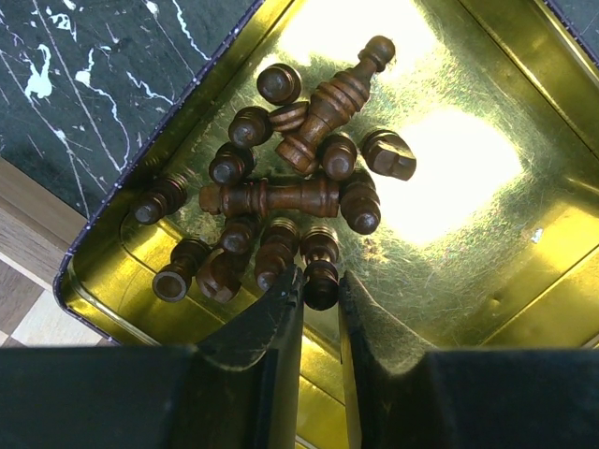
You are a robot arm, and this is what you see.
Prompt: How much distance separates the camera from the spot at column 2, row 279? Use a full sentence.
Response: From where the picture was taken, the spot at column 2, row 279 is about 0.171 m away.

Prompt: Checking: how far is the spot at column 422, row 21 from my camera right now? Use a full sentence.
Response: Along the camera's viewing axis, the spot at column 422, row 21 is 0.150 m out.

Prompt: When you look at this photo, can you tell me which of the two, the spot at column 78, row 228 or the spot at column 90, row 270, is positioned farther away from the camera that took it? Use a full sentence.
Response: As for the spot at column 78, row 228 and the spot at column 90, row 270, the farther away is the spot at column 78, row 228.

Prompt: What's the straight distance from the spot at column 2, row 279 over to the spot at column 90, row 270? Use a full sentence.
Response: The spot at column 90, row 270 lies at a distance from the spot at column 2, row 279 of about 0.047 m.

